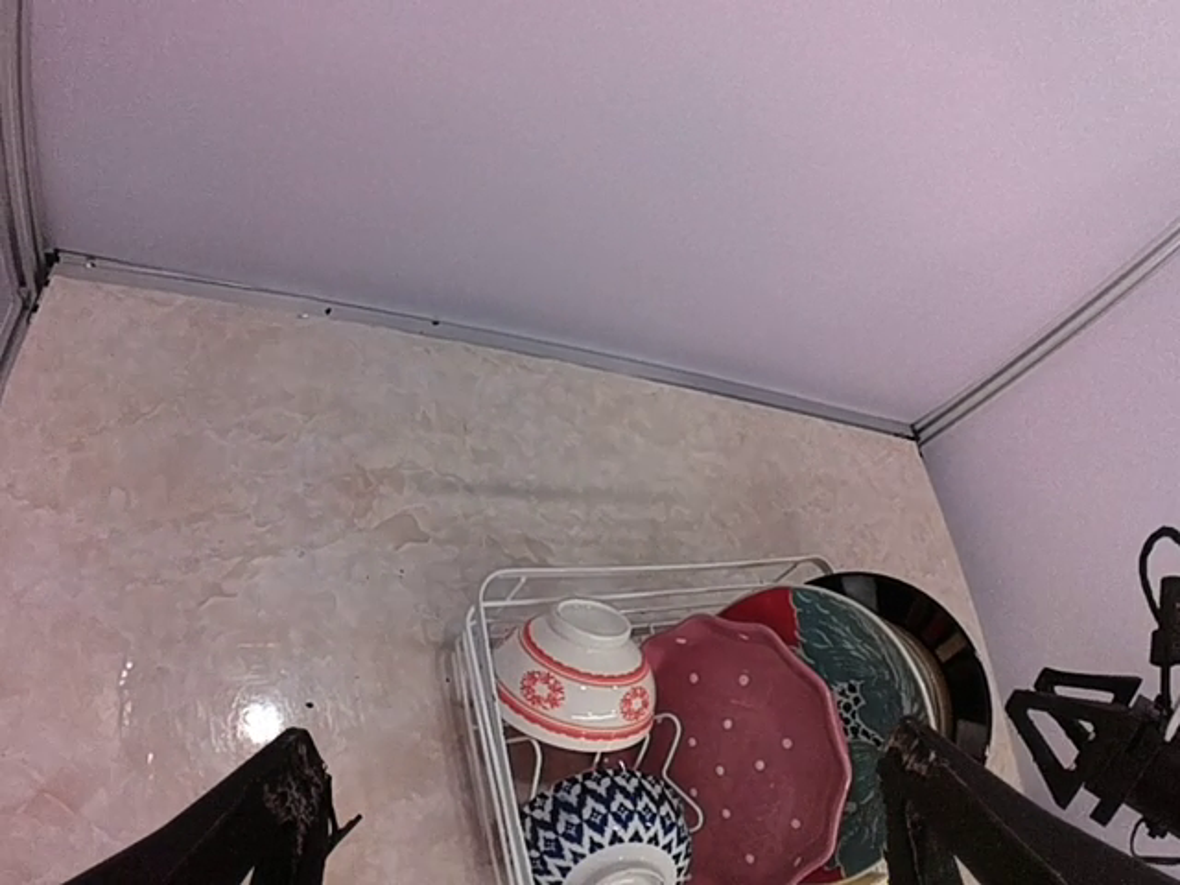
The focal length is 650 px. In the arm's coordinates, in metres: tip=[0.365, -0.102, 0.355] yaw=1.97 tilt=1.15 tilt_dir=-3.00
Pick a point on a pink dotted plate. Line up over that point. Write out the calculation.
Pink dotted plate: pixel (760, 760)
Where the gripper would land: (332, 813)
Offset right in the picture ~ 0.231 m
Offset up in the picture ~ 0.037 m
Picture right, in the arm's axes = (cos(yaw), sin(yaw)) = (cos(1.97), sin(1.97)) = (-0.389, 0.921)
Picture up, in the arm's axes = (-sin(yaw), cos(yaw)) = (-0.921, -0.389)
Move = offset right * picture right + offset up * picture up = 0.231 * (-0.389, 0.921) + 0.037 * (-0.921, -0.389) = (-0.124, 0.198) m
Goal = tip + move = (0.365, -0.102) + (-0.124, 0.198) = (0.241, 0.096) m
Length of the move = sqrt((-0.124)**2 + 0.198**2) = 0.234 m
Lined up before the move (within 0.02 m)? 0.234 >= 0.02, so no
